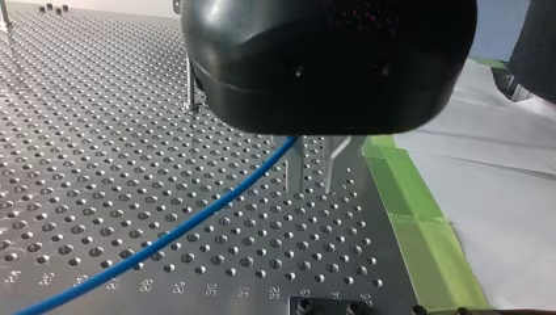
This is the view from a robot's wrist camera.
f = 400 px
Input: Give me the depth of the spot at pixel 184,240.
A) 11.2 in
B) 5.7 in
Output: A
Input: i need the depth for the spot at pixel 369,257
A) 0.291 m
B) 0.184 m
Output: A
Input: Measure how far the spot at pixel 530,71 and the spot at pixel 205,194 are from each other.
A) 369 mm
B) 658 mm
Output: B
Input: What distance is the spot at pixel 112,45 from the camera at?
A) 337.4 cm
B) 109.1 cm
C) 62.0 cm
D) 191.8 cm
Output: C
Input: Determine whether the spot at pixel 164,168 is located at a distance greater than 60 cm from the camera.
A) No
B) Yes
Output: A
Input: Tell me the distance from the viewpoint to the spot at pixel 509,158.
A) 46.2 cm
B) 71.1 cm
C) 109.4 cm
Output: A
